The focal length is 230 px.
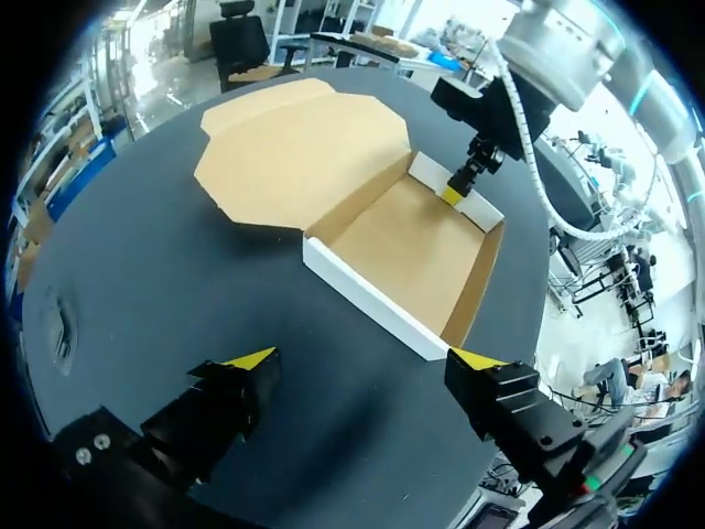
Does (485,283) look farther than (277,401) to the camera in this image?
Yes

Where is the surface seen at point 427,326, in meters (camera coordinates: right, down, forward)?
(0.061, 0.051, 0.206)

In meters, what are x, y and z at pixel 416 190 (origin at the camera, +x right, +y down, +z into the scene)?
(0.071, -0.108, 0.285)

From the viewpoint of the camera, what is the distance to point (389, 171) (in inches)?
9.62

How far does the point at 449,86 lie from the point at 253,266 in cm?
25.1

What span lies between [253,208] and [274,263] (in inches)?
2.20

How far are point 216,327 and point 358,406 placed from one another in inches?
5.11

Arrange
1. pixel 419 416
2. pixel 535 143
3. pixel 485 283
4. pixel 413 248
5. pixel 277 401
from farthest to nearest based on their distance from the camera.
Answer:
pixel 535 143 > pixel 413 248 > pixel 485 283 > pixel 419 416 > pixel 277 401

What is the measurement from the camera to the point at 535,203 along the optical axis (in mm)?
409

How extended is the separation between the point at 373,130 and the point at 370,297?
0.20 metres

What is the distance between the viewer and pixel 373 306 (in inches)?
7.16

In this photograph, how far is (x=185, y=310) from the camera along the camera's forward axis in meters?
0.15

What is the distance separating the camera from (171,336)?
140mm

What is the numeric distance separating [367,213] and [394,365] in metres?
0.16

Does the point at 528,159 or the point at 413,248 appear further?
the point at 413,248

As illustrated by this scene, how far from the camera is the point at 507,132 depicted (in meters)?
0.16

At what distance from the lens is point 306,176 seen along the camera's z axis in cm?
18.3

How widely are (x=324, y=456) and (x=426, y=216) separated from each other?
10.67 inches

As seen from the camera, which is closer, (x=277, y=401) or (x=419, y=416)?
(x=277, y=401)

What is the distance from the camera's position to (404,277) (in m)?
0.22

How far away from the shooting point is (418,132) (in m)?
0.37

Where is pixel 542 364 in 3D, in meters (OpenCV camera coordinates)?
(1.264, 0.646, 1.168)

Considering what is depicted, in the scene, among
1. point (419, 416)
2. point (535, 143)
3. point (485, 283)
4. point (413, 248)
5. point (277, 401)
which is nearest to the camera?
point (277, 401)
